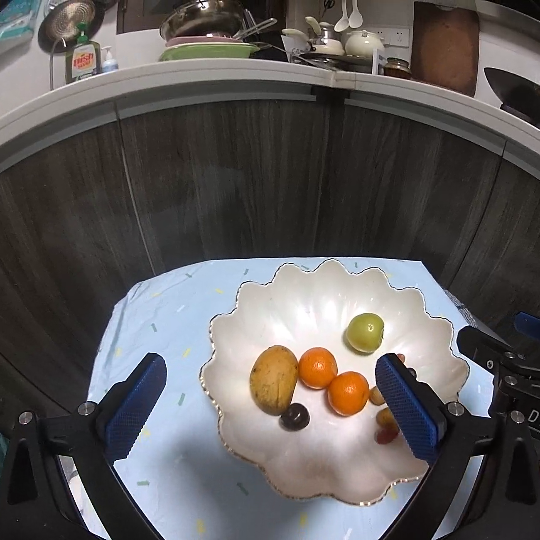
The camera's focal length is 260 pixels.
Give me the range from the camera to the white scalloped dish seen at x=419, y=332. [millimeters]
about 283 mm
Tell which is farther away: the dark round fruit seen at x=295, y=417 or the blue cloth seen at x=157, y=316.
the blue cloth
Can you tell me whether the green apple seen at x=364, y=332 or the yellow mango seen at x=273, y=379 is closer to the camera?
the yellow mango
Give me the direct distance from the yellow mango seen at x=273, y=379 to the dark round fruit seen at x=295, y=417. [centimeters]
about 4.4 cm
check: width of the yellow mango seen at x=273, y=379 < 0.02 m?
nope
